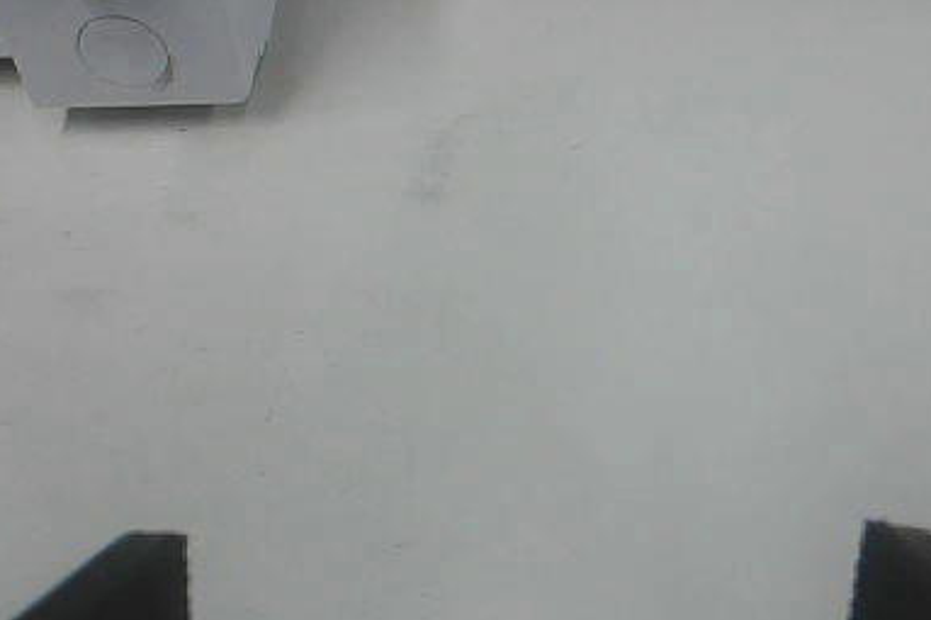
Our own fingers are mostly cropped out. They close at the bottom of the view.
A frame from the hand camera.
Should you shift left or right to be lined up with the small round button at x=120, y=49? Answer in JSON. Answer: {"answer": "left"}
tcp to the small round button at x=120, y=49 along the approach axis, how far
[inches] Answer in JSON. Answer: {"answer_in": 15.7}
